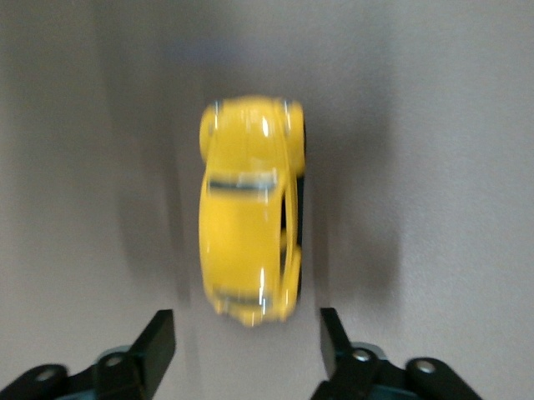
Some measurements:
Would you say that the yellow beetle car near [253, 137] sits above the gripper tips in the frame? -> Yes
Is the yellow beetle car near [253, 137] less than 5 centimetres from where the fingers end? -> No
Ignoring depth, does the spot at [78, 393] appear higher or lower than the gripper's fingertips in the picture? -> Lower
